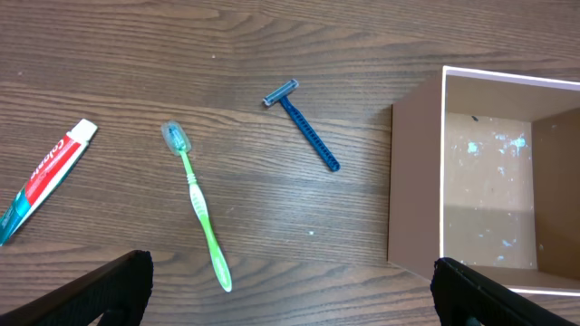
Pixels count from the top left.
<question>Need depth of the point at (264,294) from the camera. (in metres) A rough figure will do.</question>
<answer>0.31 m</answer>
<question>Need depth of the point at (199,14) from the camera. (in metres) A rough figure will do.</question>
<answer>0.35 m</answer>
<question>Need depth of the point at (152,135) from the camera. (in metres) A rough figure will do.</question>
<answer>0.32 m</answer>
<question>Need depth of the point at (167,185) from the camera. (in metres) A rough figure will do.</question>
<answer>0.32 m</answer>
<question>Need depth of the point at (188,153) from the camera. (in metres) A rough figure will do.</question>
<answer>0.32 m</answer>
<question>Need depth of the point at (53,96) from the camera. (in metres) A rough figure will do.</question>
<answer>0.32 m</answer>
